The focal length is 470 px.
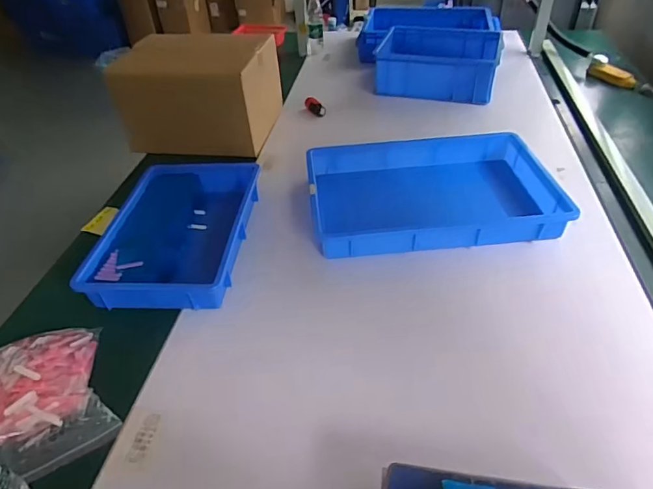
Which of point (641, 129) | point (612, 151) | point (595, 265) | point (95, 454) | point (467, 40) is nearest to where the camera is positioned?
point (95, 454)

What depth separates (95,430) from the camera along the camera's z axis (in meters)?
0.729

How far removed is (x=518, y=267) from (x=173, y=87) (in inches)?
38.87

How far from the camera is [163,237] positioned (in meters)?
1.076

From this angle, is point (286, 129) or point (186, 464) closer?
point (186, 464)

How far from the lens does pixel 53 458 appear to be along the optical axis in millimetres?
700

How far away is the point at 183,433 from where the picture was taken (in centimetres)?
77.0

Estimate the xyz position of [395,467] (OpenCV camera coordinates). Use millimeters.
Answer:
(83, 269, 566)

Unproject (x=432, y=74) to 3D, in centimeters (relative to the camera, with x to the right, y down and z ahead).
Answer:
(35.7, -57.1, 157.9)

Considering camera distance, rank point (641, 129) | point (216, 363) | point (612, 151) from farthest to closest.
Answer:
point (641, 129) → point (612, 151) → point (216, 363)

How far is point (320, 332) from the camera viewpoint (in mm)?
964

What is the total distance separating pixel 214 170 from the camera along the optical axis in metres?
1.221

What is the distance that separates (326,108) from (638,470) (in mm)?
1279

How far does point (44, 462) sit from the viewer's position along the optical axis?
2.330ft

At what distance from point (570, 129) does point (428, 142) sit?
46.3 centimetres

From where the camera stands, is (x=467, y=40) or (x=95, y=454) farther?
(x=467, y=40)

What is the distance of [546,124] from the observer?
144.5 centimetres

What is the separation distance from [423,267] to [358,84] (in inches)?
37.17

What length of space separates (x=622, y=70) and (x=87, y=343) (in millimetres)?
1876

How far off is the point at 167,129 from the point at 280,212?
0.491 meters

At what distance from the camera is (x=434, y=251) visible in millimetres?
1064

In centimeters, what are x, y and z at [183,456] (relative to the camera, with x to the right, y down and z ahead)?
(-22.8, 33.7, 74.8)

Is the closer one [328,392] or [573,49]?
[328,392]
